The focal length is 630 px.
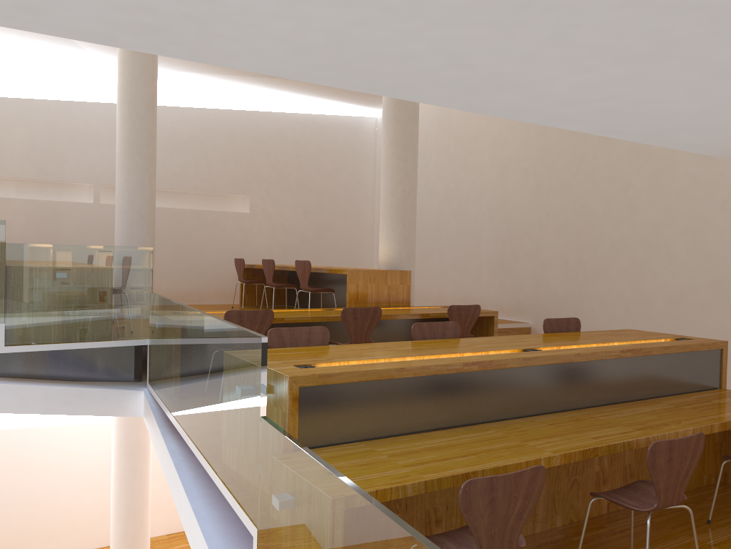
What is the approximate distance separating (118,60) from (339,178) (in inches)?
165

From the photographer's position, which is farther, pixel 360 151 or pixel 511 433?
pixel 360 151

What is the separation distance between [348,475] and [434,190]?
7.35m

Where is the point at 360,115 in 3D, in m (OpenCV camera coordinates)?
(-0.09, -2.68, 10.69)

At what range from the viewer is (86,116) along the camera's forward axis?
8406mm

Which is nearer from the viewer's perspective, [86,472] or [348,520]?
[348,520]

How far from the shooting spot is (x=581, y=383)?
3505mm

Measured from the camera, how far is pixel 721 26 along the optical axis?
40 cm

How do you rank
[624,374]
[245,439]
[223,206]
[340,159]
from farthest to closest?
1. [340,159]
2. [223,206]
3. [624,374]
4. [245,439]

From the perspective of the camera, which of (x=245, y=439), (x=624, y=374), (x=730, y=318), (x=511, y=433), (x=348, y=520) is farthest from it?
(x=730, y=318)

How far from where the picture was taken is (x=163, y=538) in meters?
8.99

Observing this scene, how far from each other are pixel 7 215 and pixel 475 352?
22.8 feet

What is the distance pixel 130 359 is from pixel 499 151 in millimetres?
5154

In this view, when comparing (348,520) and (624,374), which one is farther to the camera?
(624,374)

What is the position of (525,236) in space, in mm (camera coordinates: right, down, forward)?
(1959, -467, 7738)

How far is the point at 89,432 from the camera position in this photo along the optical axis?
8554 millimetres

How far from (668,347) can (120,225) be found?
5.59 m

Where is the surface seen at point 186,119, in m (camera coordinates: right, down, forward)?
(-2.57, -2.22, 9.08)

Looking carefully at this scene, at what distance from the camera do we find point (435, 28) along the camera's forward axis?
412mm

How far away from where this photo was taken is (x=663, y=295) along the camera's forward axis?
616 centimetres

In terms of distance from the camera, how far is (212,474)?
127 inches

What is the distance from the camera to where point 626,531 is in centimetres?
334

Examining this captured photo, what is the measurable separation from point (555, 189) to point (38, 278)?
542 centimetres
